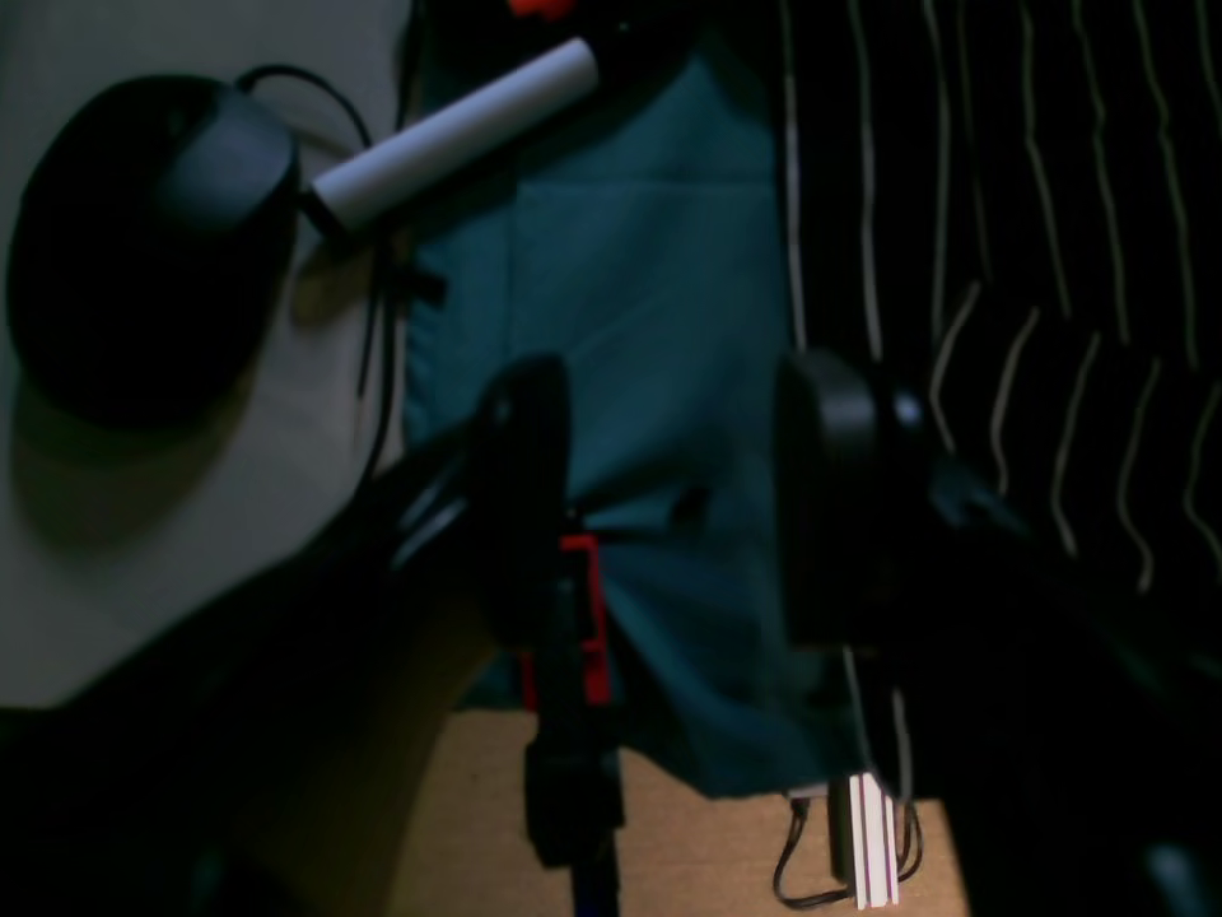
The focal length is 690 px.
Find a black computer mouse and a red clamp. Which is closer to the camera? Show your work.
Black computer mouse: pixel (153, 242), depth ≈ 19.9 cm
Red clamp: pixel (581, 617), depth ≈ 22.0 cm
Depths: 19.9 < 22.0
Closer: black computer mouse
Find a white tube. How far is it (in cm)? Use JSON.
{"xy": [458, 127], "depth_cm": 21.7}
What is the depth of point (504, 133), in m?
0.22
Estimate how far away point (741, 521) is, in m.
0.24
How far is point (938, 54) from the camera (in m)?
0.25
